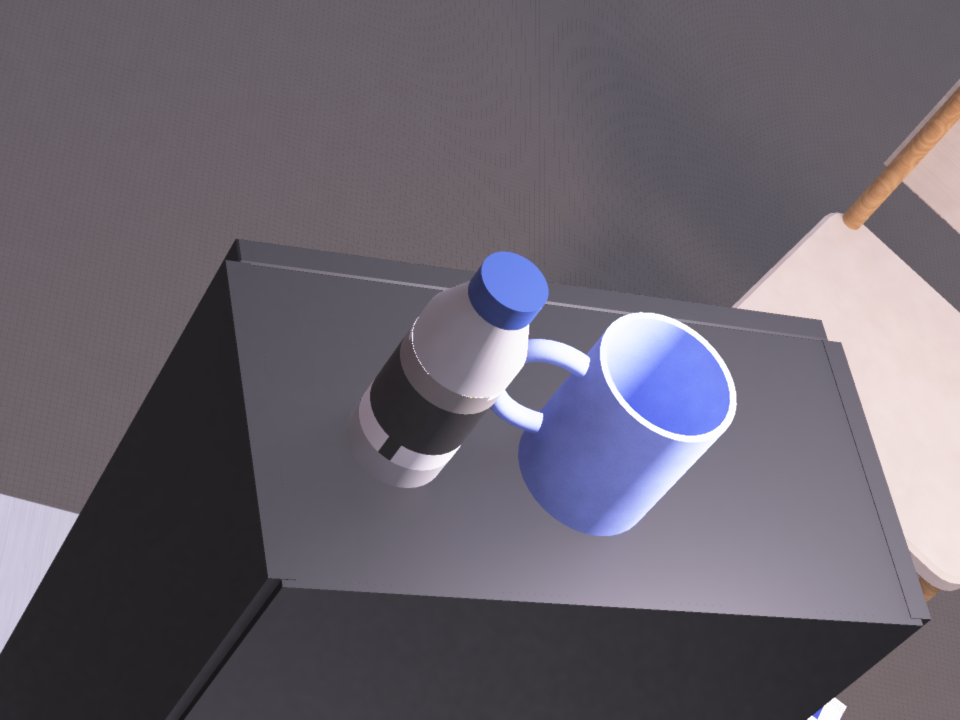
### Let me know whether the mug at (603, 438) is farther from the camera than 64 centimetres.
Yes

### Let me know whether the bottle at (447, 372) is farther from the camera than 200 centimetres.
No

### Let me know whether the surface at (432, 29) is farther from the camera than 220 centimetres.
Yes

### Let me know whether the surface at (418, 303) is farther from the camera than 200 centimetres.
No

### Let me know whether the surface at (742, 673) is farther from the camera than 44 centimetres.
Yes

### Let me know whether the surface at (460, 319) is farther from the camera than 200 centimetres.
No

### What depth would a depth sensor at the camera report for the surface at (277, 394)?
91.1 centimetres

